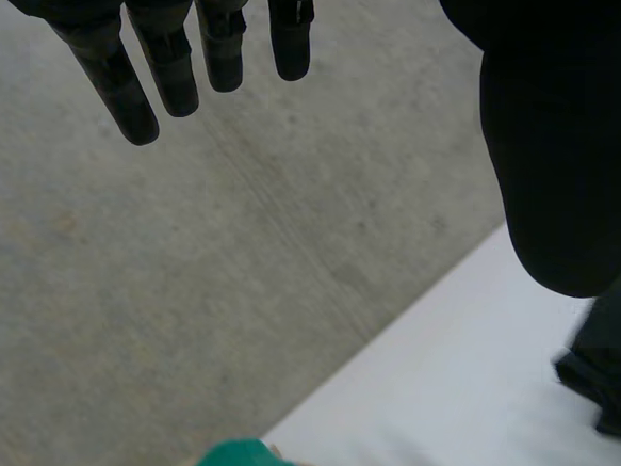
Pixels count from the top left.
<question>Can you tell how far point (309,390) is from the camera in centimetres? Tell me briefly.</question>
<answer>In this image, the depth of point (309,390) is roughly 62.6 centimeters.</answer>
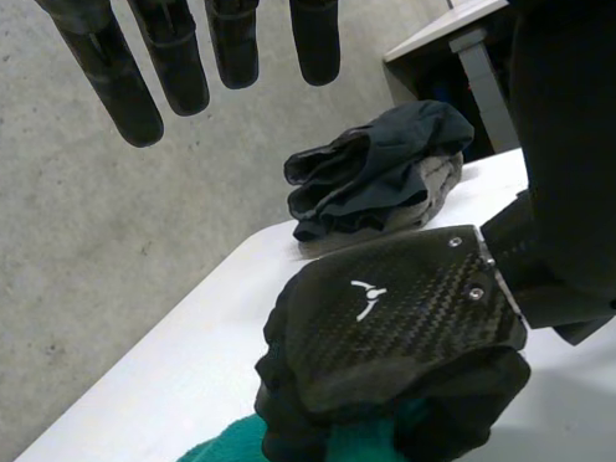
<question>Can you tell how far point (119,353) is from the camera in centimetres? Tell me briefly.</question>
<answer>In this image, the depth of point (119,353) is roughly 73.3 centimeters.</answer>
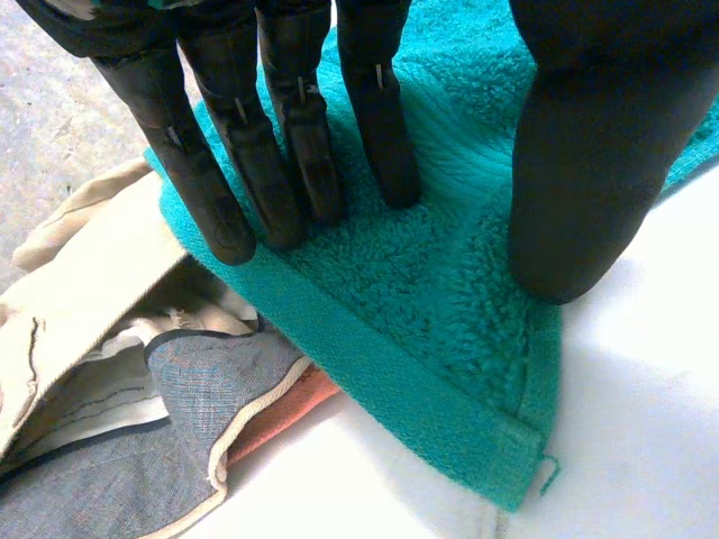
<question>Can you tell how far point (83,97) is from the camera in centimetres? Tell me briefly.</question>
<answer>In this image, the depth of point (83,97) is roughly 52.5 centimeters.</answer>
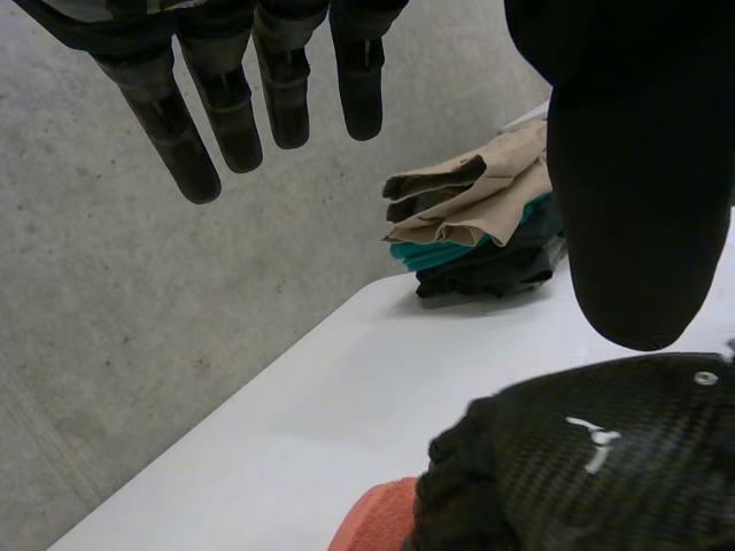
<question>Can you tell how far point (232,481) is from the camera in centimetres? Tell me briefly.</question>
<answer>In this image, the depth of point (232,481) is roughly 49.1 centimeters.</answer>
